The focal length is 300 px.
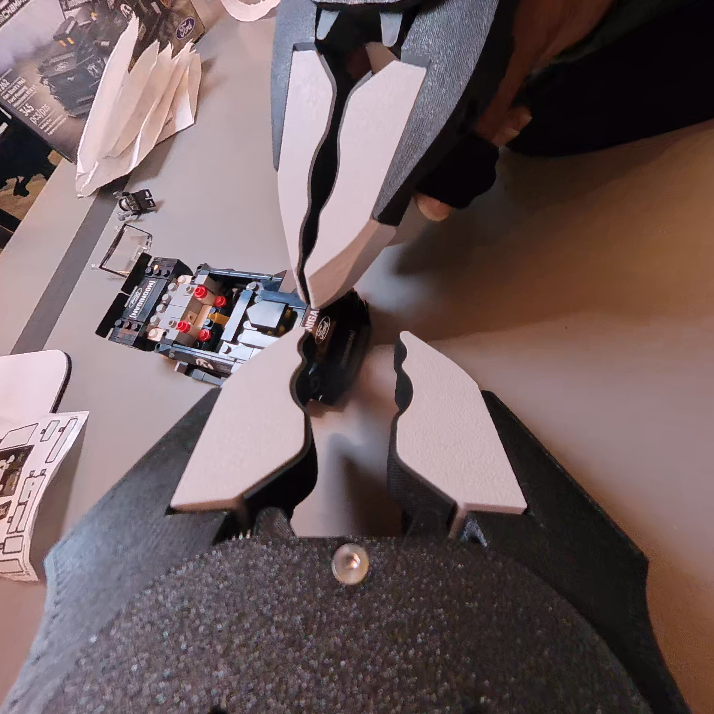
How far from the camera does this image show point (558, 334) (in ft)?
0.452

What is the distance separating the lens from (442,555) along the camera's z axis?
0.050 m

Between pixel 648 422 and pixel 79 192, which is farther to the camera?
pixel 79 192

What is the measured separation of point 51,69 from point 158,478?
1.789 feet

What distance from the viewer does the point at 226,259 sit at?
0.765 ft

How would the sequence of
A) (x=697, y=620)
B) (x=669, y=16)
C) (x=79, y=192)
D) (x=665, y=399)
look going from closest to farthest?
(x=697, y=620), (x=665, y=399), (x=669, y=16), (x=79, y=192)

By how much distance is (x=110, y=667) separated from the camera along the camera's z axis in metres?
0.039

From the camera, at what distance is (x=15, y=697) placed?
0.128ft

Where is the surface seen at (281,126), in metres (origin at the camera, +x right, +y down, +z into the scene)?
(-0.031, -0.094, 0.123)

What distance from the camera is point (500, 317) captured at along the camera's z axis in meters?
0.149

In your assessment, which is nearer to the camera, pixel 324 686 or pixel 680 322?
pixel 324 686

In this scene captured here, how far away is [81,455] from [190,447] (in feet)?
0.666

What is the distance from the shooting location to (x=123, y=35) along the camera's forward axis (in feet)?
0.951

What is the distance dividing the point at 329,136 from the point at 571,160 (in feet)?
0.470

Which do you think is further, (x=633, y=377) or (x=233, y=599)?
(x=633, y=377)

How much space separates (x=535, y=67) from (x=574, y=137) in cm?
5.4

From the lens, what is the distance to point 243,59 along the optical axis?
1.168ft

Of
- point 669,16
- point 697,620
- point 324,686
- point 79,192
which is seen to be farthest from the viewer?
point 79,192

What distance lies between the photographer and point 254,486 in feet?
0.211

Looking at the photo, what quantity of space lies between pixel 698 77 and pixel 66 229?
1.740ft

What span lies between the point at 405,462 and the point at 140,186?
0.407 metres

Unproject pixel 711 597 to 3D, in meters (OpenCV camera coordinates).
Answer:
(0.111, 0.076, 0.095)

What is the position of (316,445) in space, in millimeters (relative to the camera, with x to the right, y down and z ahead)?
(-21, 46, 155)
